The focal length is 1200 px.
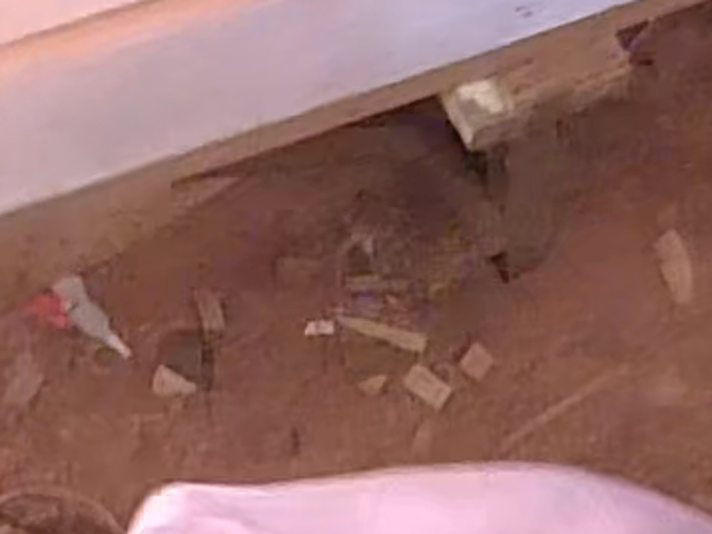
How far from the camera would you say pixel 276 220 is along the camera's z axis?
169.1 centimetres

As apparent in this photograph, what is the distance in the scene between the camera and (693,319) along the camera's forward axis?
1715 mm

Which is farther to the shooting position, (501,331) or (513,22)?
(501,331)

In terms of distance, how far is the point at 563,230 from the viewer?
5.586 ft

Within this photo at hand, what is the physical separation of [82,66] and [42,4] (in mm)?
67

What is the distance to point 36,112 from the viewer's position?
860mm

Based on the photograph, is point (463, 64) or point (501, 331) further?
point (501, 331)

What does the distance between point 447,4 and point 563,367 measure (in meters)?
0.886

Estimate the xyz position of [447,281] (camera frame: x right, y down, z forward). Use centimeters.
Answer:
(12.5, 1.9, 169.1)

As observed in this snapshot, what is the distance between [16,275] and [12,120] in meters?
0.839

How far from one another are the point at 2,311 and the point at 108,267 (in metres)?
0.159

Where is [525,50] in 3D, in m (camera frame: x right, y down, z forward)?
(0.124, -0.160, 0.886)

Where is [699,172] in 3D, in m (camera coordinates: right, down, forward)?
(0.476, -0.135, 1.723)

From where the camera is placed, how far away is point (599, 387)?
1.708m

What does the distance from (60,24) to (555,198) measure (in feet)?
3.135

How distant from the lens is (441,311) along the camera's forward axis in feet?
5.542

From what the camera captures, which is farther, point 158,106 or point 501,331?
point 501,331

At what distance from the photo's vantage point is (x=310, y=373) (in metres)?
1.686

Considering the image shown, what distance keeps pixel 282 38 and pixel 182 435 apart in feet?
2.902

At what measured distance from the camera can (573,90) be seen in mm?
924

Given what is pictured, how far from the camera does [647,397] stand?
67.21 inches
